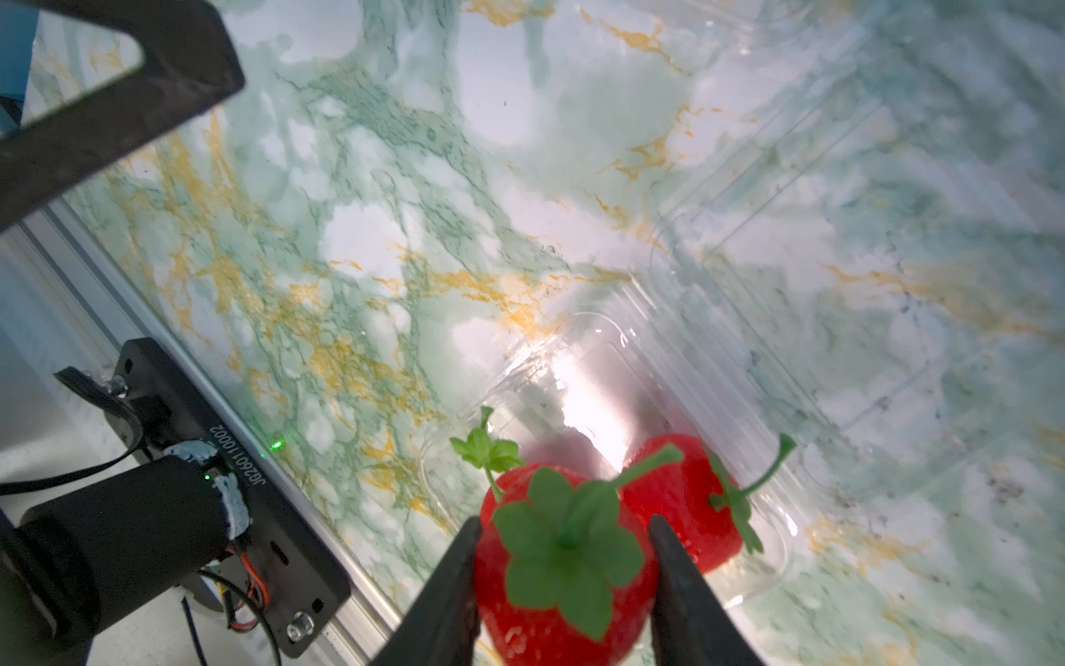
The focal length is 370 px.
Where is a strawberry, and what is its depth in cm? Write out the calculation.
Position in the image: (563, 565)
Edges: (482, 535), (657, 569)
Size in the image = sqrt((657 - 482)**2 + (569 - 535)**2) = 178 px
Real size ~ 3.4 cm
Distance = focal length * real size / size in the image = 370 * 3.4 / 178 = 7.1 cm
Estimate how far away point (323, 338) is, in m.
0.188
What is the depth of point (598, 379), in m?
0.146
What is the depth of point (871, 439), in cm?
12.3
